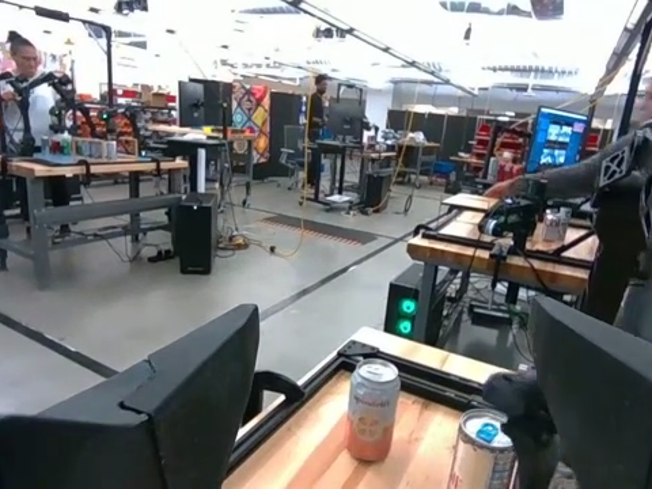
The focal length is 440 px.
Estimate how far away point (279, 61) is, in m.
6.057
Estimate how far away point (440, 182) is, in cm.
648.2
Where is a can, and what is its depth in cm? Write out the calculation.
Position in the image: (375, 382)
Edge pixels: (365, 459), (378, 361)
Size in pixels = sqrt((378 - 365)**2 + (459 - 361)**2) = 99 px
Physical size ~ 13.2 cm
Depth = focal length * physical size / size in pixels = 440 * 13.2 / 99 = 58.7 cm
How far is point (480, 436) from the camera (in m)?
0.387
